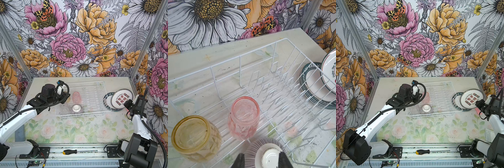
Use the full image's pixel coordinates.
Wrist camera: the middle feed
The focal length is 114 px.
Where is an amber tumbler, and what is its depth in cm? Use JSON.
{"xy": [195, 137], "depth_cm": 19.9}
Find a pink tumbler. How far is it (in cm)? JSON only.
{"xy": [243, 118], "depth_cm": 23.2}
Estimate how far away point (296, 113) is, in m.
0.397
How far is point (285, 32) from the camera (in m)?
0.638
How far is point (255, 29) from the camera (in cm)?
56.3
